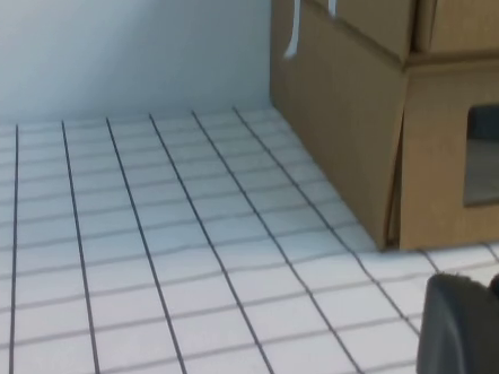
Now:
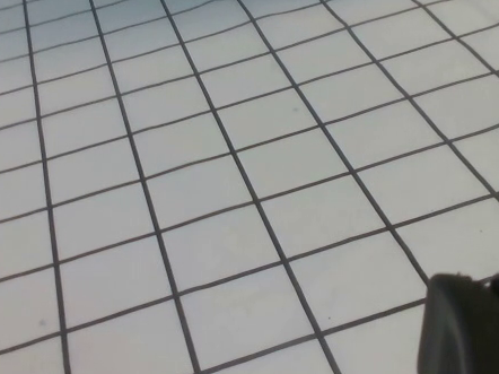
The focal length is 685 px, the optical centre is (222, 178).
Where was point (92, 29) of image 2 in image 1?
[75, 258]
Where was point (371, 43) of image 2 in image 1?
[330, 311]
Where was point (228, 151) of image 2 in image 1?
out of view
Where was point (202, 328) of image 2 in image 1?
out of view
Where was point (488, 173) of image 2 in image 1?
out of view
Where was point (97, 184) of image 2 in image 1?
out of view
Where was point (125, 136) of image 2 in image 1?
out of view
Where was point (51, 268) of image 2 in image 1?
out of view
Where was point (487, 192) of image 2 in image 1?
out of view
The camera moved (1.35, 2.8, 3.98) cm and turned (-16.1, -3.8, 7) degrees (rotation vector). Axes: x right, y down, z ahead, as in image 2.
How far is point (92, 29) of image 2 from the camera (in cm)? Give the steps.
Same point in image 1: (75, 258)
Lens distortion: small
Without the rotation = (75, 258) rotated by (16.1, 3.8, -7) degrees = (121, 79)
Disparity in y = 79 - 29 = 50 px
Pixels from centre = 79 - 178 = -99 px
Depth = (focal length * move down - pixels from centre * move ahead) / disparity = (685 * 2.8 - (-99) * 3.98) / 50 = (1918 - (-394.02)) / 50 = 2312.02 / 50 = 46.2 cm
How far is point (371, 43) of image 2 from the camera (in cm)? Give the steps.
Same point in image 1: (330, 311)
Lens distortion: small
Without the rotation = (330, 311) rotated by (16.1, 3.8, -7) degrees = (379, 101)
Disparity in y = 101 - 43 = 58 px
Pixels from centre = 101 - 178 = -77 px
Depth = (focal length * move down - pixels from centre * move ahead) / disparity = (685 * 2.8 - (-77) * 3.98) / 58 = (1918 - (-306.46)) / 58 = 2224.46 / 58 = 38.4 cm
